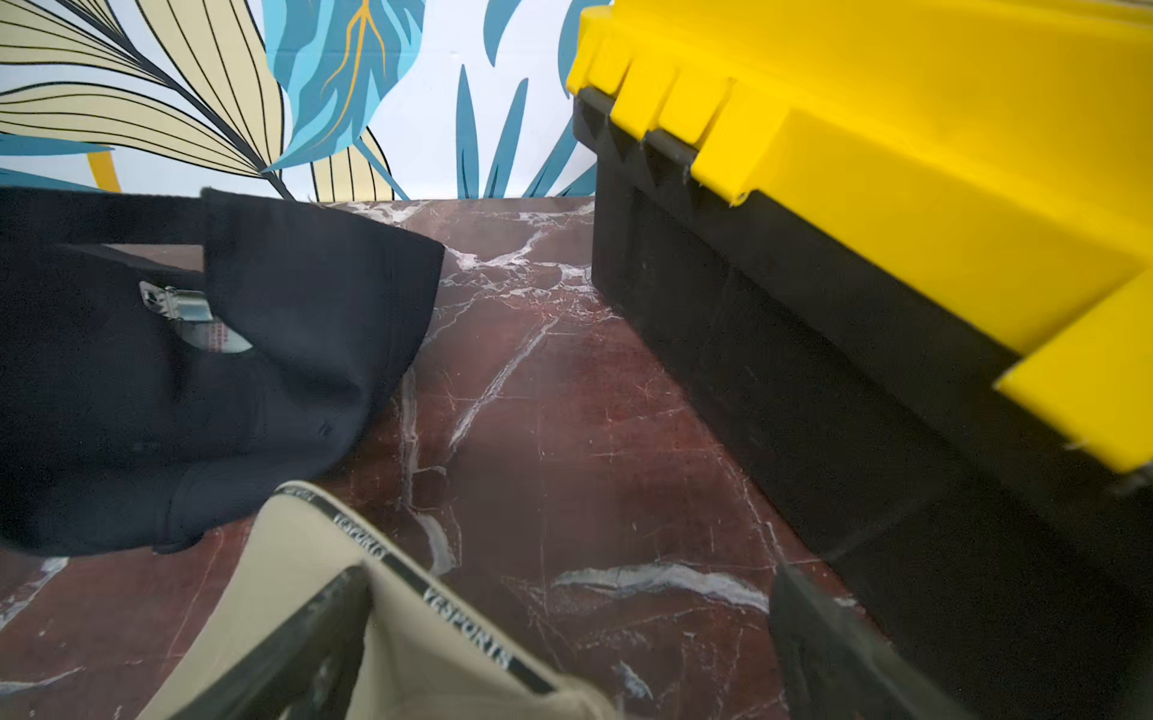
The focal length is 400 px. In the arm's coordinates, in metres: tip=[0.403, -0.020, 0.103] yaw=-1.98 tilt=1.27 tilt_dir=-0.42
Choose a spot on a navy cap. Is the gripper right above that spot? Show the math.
Navy cap: at (187, 361)
Where the gripper would land: (560, 670)
Offset right in the image ≈ -0.194 m
Offset up in the image ≈ 0.111 m
Image right, in the arm's axes = (cos(yaw), sin(yaw)) = (cos(-1.98), sin(-1.98)) = (-0.398, -0.917)
Image up, in the arm's axes = (-sin(yaw), cos(yaw)) = (0.917, -0.398)
Move = offset right × image right + offset up × image up = -0.194 × (-0.398, -0.917) + 0.111 × (0.917, -0.398) = (0.179, 0.134) m
Goal = tip + move = (0.403, -0.020) + (0.179, 0.134) = (0.582, 0.114) m
Length of the move = √(0.179² + 0.134²) = 0.224 m
Lined up (within 0.02 m)? 0.224 ≥ 0.02, so no
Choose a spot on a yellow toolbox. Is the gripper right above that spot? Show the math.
Yellow toolbox: at (903, 218)
Where the gripper would land: (560, 670)
Offset right in the image ≈ 0.081 m
Offset up in the image ≈ 0.060 m
Image right, in the arm's axes = (cos(yaw), sin(yaw)) = (cos(-1.98), sin(-1.98)) = (-0.398, -0.917)
Image up, in the arm's axes = (-sin(yaw), cos(yaw)) = (0.917, -0.398)
Move = offset right × image right + offset up × image up = 0.081 × (-0.398, -0.917) + 0.060 × (0.917, -0.398) = (0.023, -0.098) m
Goal = tip + move = (0.403, -0.020) + (0.023, -0.098) = (0.426, -0.118) m
Length of the move = √(0.023² + (-0.098)²) = 0.101 m
Lined up (within 0.02 m)? 0.101 ≥ 0.02, so no
